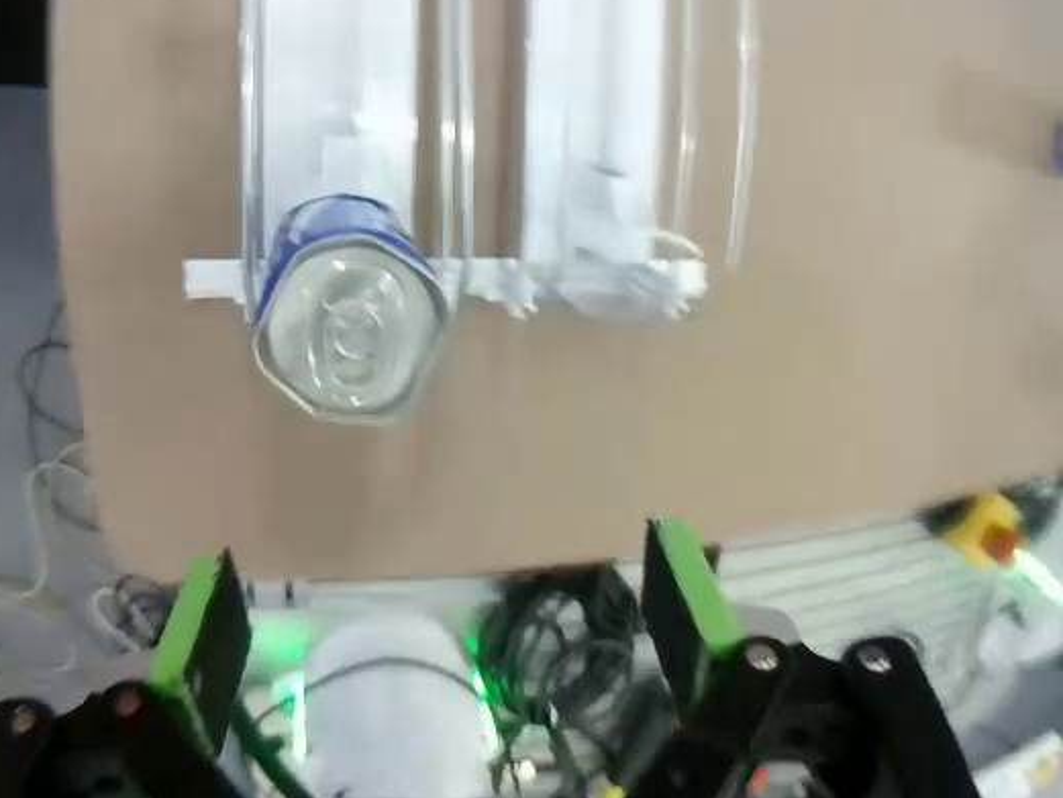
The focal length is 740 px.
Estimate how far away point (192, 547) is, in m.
0.366
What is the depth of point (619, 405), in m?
0.376
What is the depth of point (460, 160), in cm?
32.2
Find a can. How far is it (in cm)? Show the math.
Position in the image: (353, 311)
Edges: (263, 286), (443, 333)
Size in the image = sqrt((443 - 263)**2 + (333 - 286)**2) = 186 px
True size ~ 5.0 cm
Depth = focal length * true size / size in the image = 740 * 5.0 / 186 = 19.9 cm
